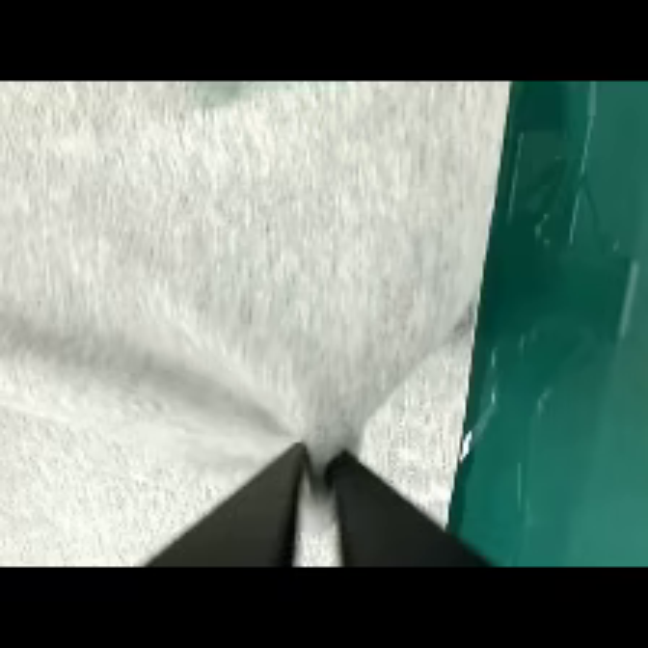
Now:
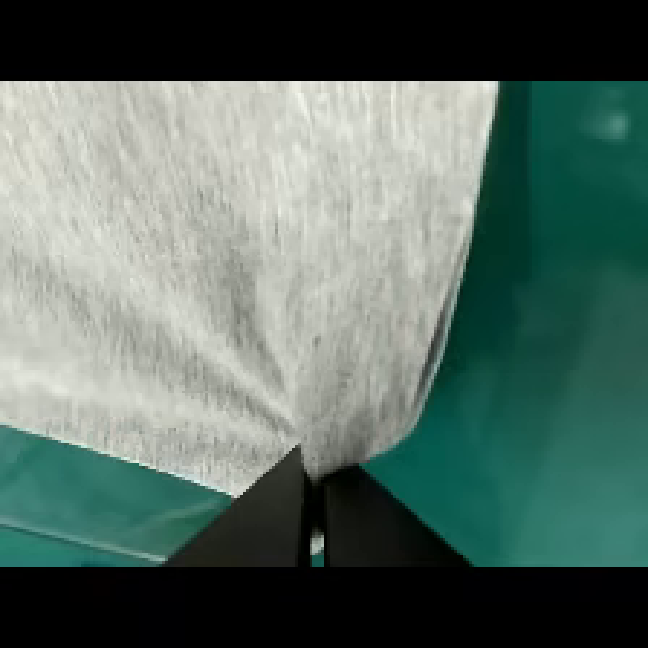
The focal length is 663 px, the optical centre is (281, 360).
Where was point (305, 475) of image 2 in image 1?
on the gripper
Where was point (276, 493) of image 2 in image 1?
on the gripper
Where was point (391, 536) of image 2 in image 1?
on the gripper
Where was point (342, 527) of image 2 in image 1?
on the gripper
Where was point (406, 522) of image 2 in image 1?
on the gripper
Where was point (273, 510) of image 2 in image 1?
on the gripper
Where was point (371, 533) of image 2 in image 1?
on the gripper
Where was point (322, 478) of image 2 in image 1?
on the gripper
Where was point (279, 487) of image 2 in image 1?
on the gripper
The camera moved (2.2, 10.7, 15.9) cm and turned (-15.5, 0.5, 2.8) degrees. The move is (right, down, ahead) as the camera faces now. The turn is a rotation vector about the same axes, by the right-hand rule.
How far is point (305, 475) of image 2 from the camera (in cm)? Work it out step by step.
Same point in image 1: it moves with the camera, so can't triangulate
Estimated depth ≈ 14.6 cm
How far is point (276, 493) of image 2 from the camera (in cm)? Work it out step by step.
Same point in image 1: it moves with the camera, so can't triangulate
Estimated depth ≈ 13.4 cm
